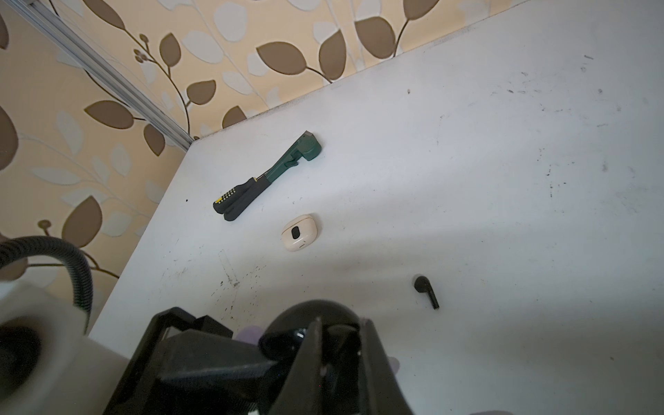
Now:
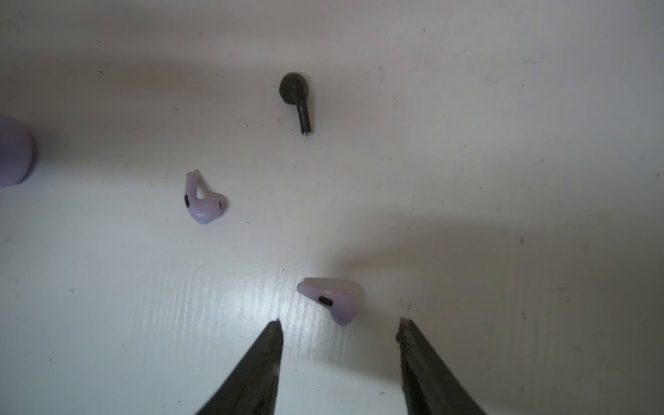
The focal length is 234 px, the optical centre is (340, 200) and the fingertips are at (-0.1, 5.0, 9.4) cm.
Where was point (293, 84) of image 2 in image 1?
[424, 283]
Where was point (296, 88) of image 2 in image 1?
[426, 285]
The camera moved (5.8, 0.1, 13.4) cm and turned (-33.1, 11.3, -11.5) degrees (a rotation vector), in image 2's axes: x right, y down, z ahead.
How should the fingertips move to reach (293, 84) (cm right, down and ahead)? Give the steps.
Same point in image 1: (424, 283)
Lens distortion: small
With the camera's turn undone = (424, 283) rotated by (33.1, -11.3, 11.5) degrees = (368, 153)
Parallax in x = 368 - 293 = 75 px
Pixels from centre = 368 - 340 = 28 px
Depth = (focal length · move right - pixels from centre · move ahead) / parallax = (234 · 5.8 - 28 · 13.4) / 75 = (1357.2 - 375.2) / 75 = 982 / 75 = 13.1 cm
Right of the camera ≈ -2.6 cm
Down from the camera ≈ -6.1 cm
Offset = (right, down, depth) - fingertips = (-2.6, -6.1, 13.1) - (-0.1, 5.0, 9.4) = (-2.5, -11.1, 3.7) cm
If I closed now, would that point be between the fingertips? no
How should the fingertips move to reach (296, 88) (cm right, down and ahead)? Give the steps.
Same point in image 1: (426, 285)
Lens distortion: small
With the camera's turn undone = (426, 285) rotated by (33.1, -11.3, 11.5) degrees = (369, 155)
Parallax in x = 369 - 296 = 73 px
Pixels from centre = 369 - 340 = 29 px
Depth = (focal length · move right - pixels from centre · move ahead) / parallax = (234 · 5.8 - 29 · 13.4) / 73 = (1357.2 - 388.6) / 73 = 968.6 / 73 = 13.3 cm
Right of the camera ≈ -2.5 cm
Down from the camera ≈ -6.0 cm
Offset = (right, down, depth) - fingertips = (-2.5, -6.0, 13.3) - (-0.1, 5.0, 9.4) = (-2.4, -11.0, 3.9) cm
If I closed now, would that point be between the fingertips? no
